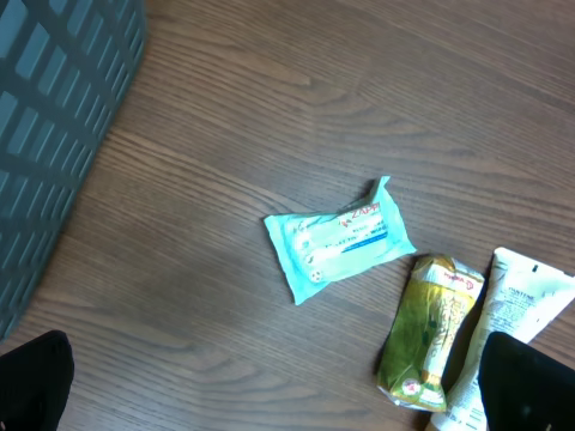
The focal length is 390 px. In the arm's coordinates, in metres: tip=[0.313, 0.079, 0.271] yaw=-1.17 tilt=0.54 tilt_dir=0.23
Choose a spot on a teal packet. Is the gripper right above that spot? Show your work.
Teal packet: at (331, 246)
Spot straight below the gripper: (238, 274)
Offset right in the picture ≈ 0.082 m
Offset up in the picture ≈ 0.028 m
Picture right, in the arm's axes = (cos(yaw), sin(yaw)) = (cos(-1.17), sin(-1.17)) = (0.390, -0.921)
Picture up, in the arm's axes = (-sin(yaw), cos(yaw)) = (0.921, 0.390)
Move = offset right · picture right + offset up · picture up = 0.082 · (0.390, -0.921) + 0.028 · (0.921, 0.390) = (0.058, -0.065) m
New position = tip + move = (0.313, 0.079) + (0.058, -0.065) = (0.371, 0.014) m
Length of the move = √(0.058² + (-0.065)²) = 0.087 m
Lined up (within 0.02 m)? 0.087 ≥ 0.02, so no
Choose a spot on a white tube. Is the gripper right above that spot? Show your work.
White tube: at (533, 291)
Spot straight below the gripper: (238, 274)
Offset right in the picture ≈ 0.271 m
Offset up in the picture ≈ -0.013 m
Picture right, in the arm's axes = (cos(yaw), sin(yaw)) = (cos(-1.17), sin(-1.17)) = (0.390, -0.921)
Picture up, in the arm's axes = (-sin(yaw), cos(yaw)) = (0.921, 0.390)
Move = offset right · picture right + offset up · picture up = 0.271 · (0.390, -0.921) + (-0.013) · (0.921, 0.390) = (0.094, -0.255) m
New position = tip + move = (0.313, 0.079) + (0.094, -0.255) = (0.407, -0.176) m
Length of the move = √(0.094² + (-0.255)²) = 0.272 m
Lined up (within 0.02 m)? 0.272 ≥ 0.02, so no
